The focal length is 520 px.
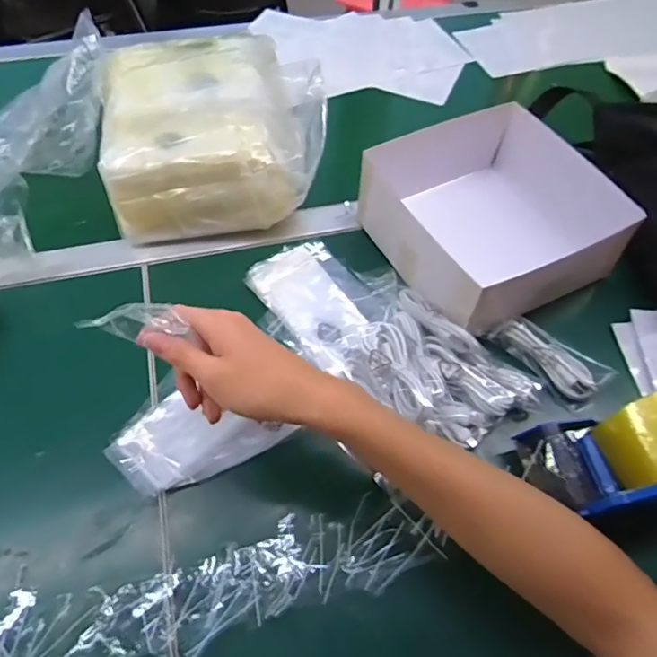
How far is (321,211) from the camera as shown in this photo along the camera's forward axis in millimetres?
636

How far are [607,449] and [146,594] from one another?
0.379 meters

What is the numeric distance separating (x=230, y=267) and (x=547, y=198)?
0.413m

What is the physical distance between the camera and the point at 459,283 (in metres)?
0.464

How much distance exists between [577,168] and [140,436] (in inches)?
20.06

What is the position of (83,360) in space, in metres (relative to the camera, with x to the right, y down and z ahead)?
(-0.256, 0.033, 0.546)

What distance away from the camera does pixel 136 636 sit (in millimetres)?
372

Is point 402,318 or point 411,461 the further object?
point 402,318

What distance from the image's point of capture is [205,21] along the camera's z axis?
51.74 inches

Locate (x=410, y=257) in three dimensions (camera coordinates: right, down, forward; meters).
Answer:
(0.081, -0.071, 0.517)

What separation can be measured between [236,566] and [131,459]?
126mm

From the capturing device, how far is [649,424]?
0.387 meters

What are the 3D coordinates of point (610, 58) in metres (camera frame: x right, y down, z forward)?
(0.575, -0.550, 1.063)

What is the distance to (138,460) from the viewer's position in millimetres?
443

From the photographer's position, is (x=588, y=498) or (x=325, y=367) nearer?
(x=588, y=498)

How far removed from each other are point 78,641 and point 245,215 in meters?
0.402

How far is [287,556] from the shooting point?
407mm

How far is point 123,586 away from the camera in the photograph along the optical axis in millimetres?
393

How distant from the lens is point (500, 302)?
0.553 m

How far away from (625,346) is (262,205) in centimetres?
39.5

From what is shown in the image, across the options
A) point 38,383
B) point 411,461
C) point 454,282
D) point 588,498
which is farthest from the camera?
point 38,383

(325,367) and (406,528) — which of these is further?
(325,367)

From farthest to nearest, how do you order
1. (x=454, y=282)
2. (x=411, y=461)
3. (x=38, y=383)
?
(x=38, y=383), (x=454, y=282), (x=411, y=461)
